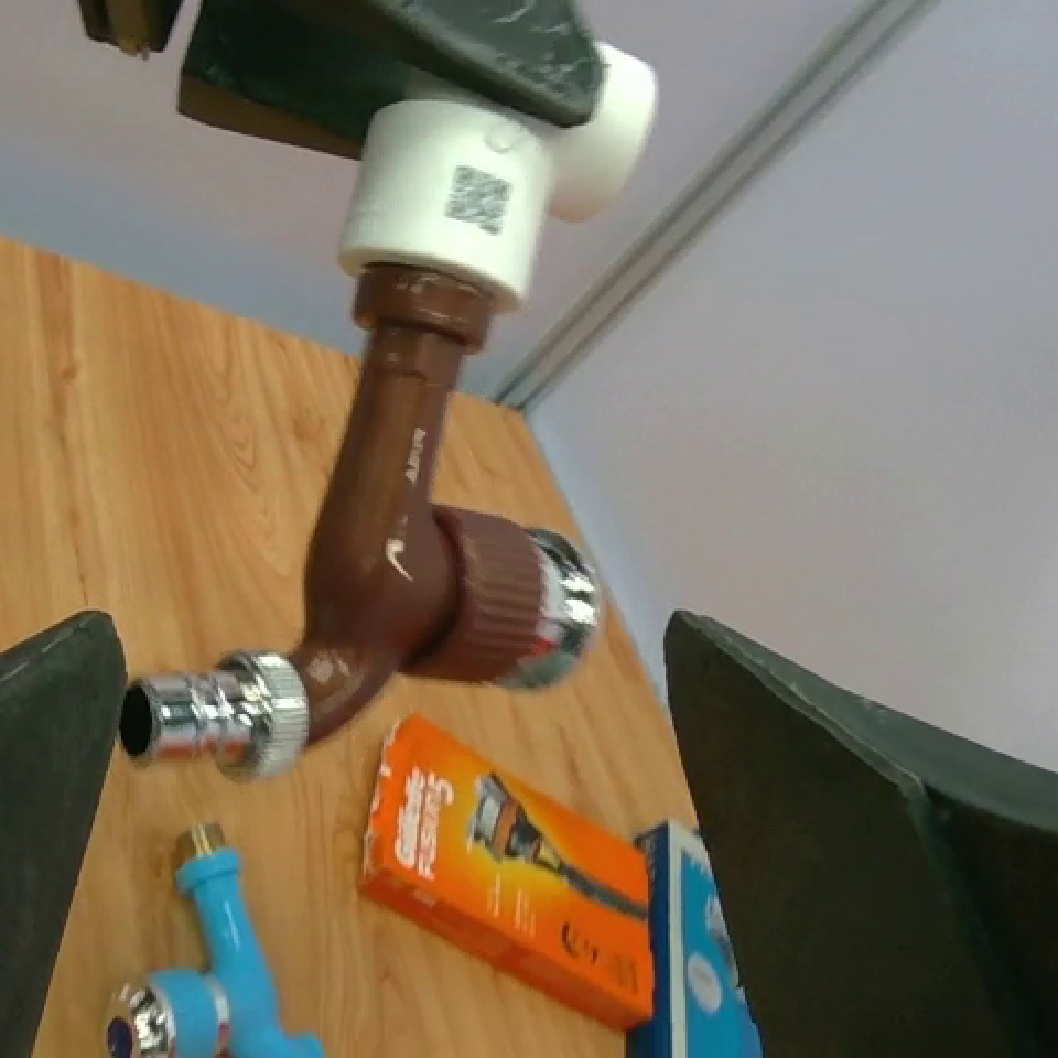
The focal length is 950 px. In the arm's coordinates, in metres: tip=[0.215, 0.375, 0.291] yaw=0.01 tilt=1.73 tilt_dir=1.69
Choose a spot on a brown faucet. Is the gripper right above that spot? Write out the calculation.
Brown faucet: at (450, 594)
Where the gripper would land: (281, 723)
Error right in the image ≈ 0.019 m
Error up in the image ≈ 0.025 m
Image right, in the arm's axes = (cos(yaw), sin(yaw)) = (cos(0.01), sin(0.01)) = (1.000, 0.010)
Image up, in the arm's axes = (-sin(yaw), cos(yaw)) = (-0.010, 1.000)
Move = error right × image right + error up × image up = 0.019 × (1.000, 0.010) + 0.025 × (-0.010, 1.000) = (0.019, 0.025) m
Target = tip + move = (0.215, 0.375) + (0.019, 0.025) = (0.234, 0.400) m
Length of the move = √(0.019² + 0.025²) = 0.031 m
Lined up (within 0.02 m)? 0.031 ≥ 0.02, so no
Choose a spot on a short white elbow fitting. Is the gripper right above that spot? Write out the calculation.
Short white elbow fitting: at (470, 166)
Where the gripper would land: (281, 723)
Error right in the image ≈ -0.016 m (measured in the arm's xy plane; from this camera angle, the point appears right of the landing spot)
Error up in the image ≈ 0.064 m
Image right, in the arm's axes = (cos(yaw), sin(yaw)) = (cos(0.01), sin(0.01)) = (1.000, 0.010)
Image up, in the arm's axes = (-sin(yaw), cos(yaw)) = (-0.010, 1.000)
Move = error right × image right + error up × image up = -0.016 × (1.000, 0.010) + 0.064 × (-0.010, 1.000) = (-0.017, 0.064) m
Target = tip + move = (0.215, 0.375) + (-0.017, 0.064) = (0.198, 0.439) m
Length of the move = √((-0.017)² + 0.064²) = 0.066 m
Lined up (within 0.02 m)? 0.066 ≥ 0.02, so no
